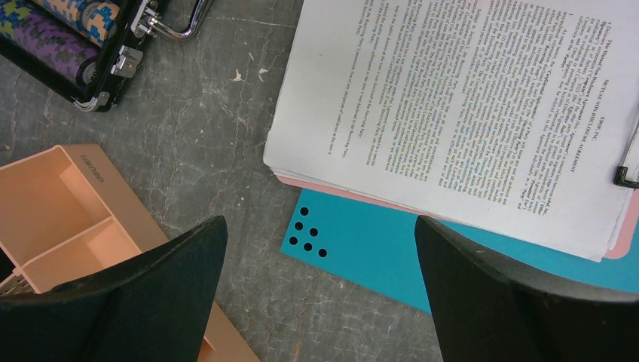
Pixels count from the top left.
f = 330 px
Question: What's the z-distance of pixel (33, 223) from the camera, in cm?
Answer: 29.6

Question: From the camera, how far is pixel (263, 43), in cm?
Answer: 30.1

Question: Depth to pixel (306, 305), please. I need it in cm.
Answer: 33.7

